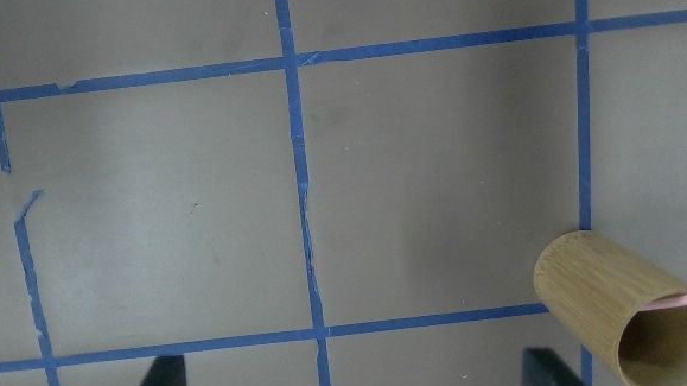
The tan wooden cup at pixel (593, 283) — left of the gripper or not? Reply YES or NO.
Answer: NO
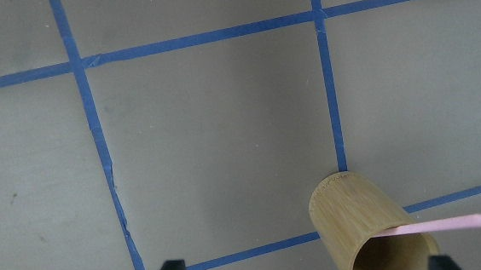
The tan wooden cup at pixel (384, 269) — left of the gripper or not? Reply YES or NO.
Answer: NO
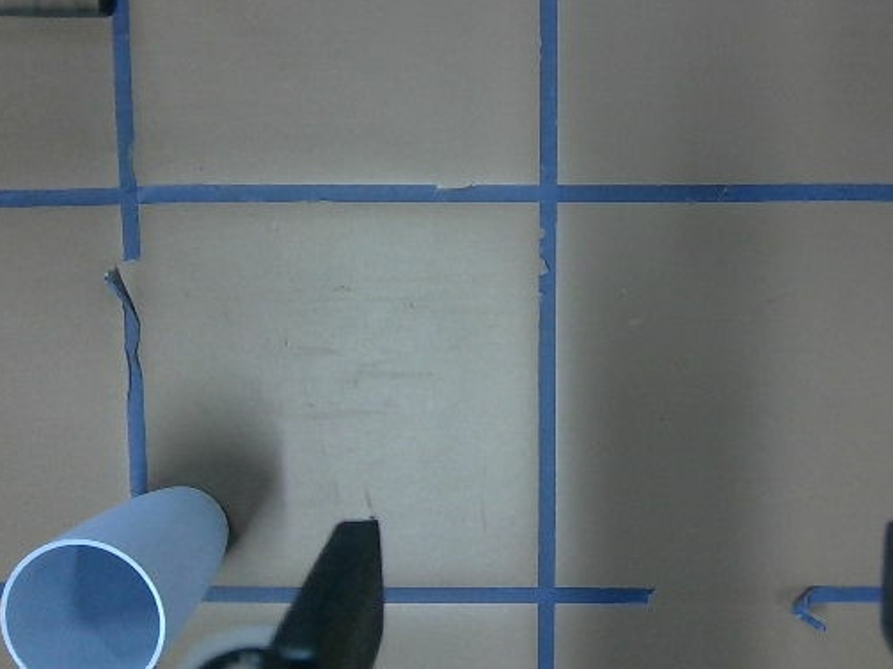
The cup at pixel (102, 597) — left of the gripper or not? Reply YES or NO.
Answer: YES
